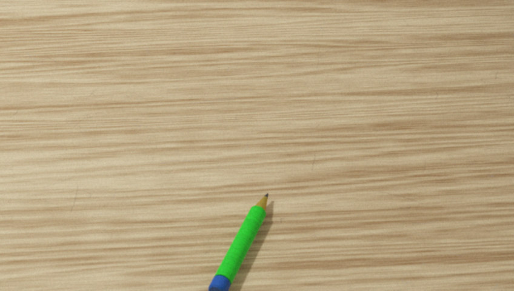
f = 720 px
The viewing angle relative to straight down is 54 degrees.
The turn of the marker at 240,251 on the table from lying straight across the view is 71 degrees.
